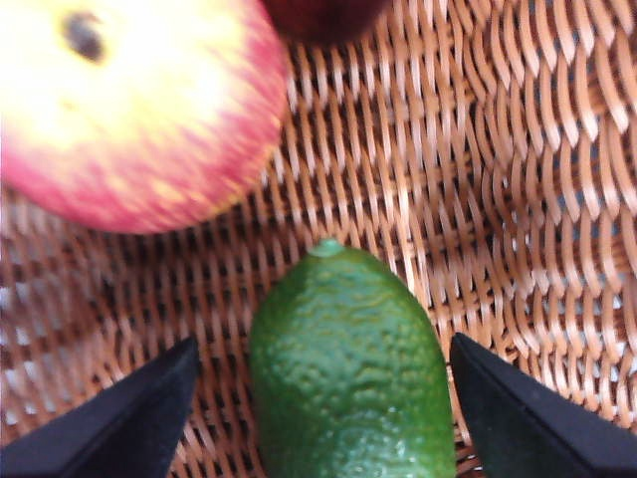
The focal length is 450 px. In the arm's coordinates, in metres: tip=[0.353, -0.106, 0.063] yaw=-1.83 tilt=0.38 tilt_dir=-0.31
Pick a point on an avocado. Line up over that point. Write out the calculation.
Avocado: at (348, 372)
Where the gripper would land: (329, 348)
Error right in the image ≈ 0.004 m
Error up in the image ≈ -0.001 m
Image right, in the arm's axes = (cos(yaw), sin(yaw)) = (cos(-1.83), sin(-1.83)) = (-0.256, -0.967)
Image up, in the arm's axes = (-sin(yaw), cos(yaw)) = (0.967, -0.256)
Move = error right × image right + error up × image up = 0.004 × (-0.256, -0.967) + (-0.001) × (0.967, -0.256) = (-0.002, -0.004) m
Target = tip + move = (0.353, -0.106) + (-0.002, -0.004) = (0.351, -0.110) m
Length of the move = √((-0.002)² + (-0.004)²) = 0.004 m
Lined up already (within 0.02 m)? 0.004 < 0.02, so yes
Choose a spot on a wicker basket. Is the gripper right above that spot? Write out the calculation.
Wicker basket: at (497, 200)
Where the gripper would land: (329, 348)
Error right in the image ≈ 0.058 m
Error up in the image ≈ 0.043 m
Image right, in the arm's axes = (cos(yaw), sin(yaw)) = (cos(-1.83), sin(-1.83)) = (-0.256, -0.967)
Image up, in the arm's axes = (-sin(yaw), cos(yaw)) = (0.967, -0.256)
Move = error right × image right + error up × image up = 0.058 × (-0.256, -0.967) + 0.043 × (0.967, -0.256) = (0.027, -0.067) m
Target = tip + move = (0.353, -0.106) + (0.027, -0.067) = (0.380, -0.173) m
Length of the move = √(0.027² + (-0.067)²) = 0.072 m
Lined up (within 0.02 m)? 0.072 ≥ 0.02, so no
